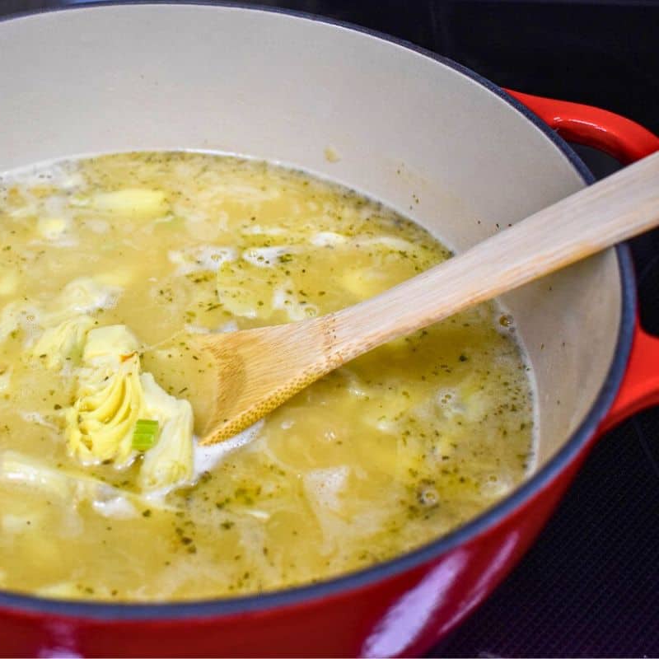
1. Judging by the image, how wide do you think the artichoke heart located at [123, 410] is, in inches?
1.2 in
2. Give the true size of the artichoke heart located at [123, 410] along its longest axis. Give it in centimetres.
4.8 cm
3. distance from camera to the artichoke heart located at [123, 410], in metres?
0.397 m
